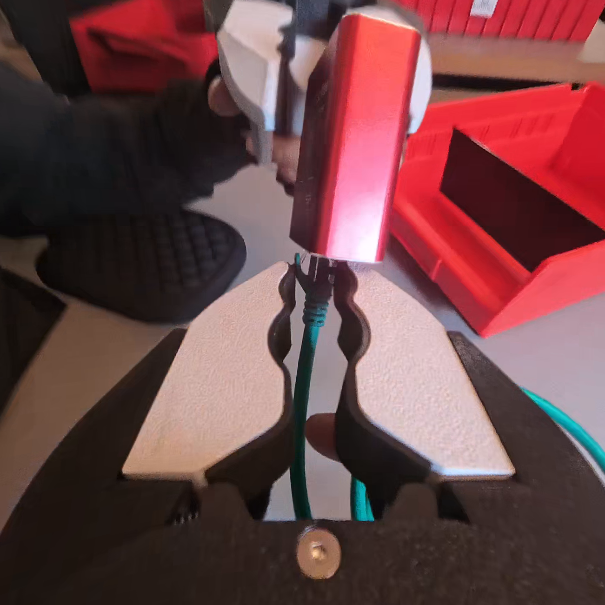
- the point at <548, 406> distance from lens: 26 cm
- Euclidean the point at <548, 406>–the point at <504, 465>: 24 cm
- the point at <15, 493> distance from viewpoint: 24 cm
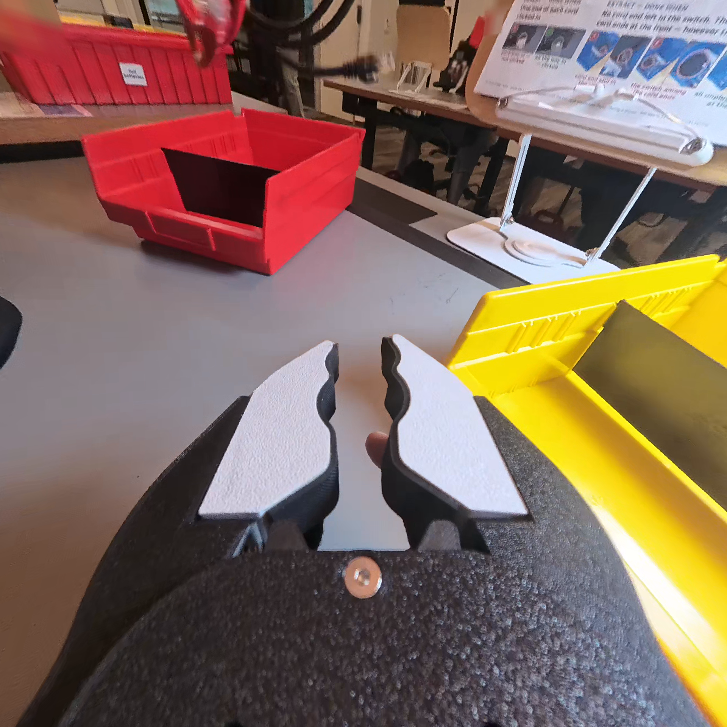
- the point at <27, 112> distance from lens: 51 cm
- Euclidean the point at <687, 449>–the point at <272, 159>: 64 cm
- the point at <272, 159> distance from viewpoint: 52 cm
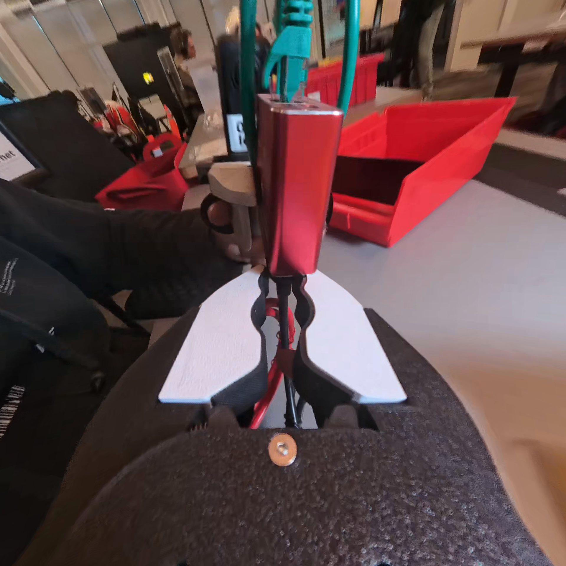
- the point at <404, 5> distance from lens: 242 cm
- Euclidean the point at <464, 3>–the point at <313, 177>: 645 cm
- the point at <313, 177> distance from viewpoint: 9 cm
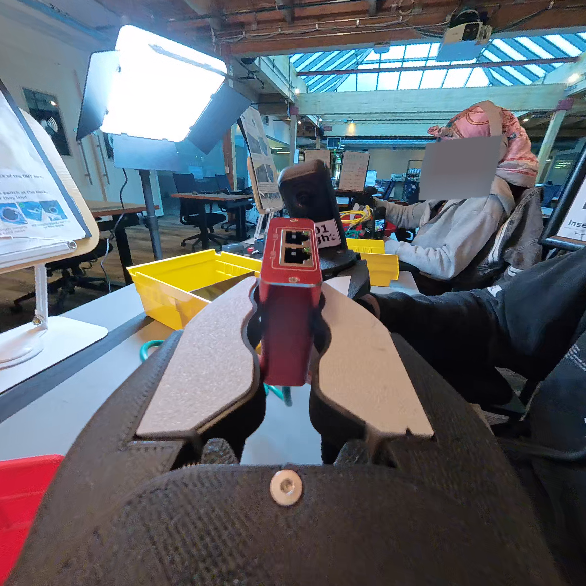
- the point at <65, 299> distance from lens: 210 cm
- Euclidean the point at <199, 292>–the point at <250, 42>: 588 cm
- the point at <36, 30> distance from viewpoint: 374 cm
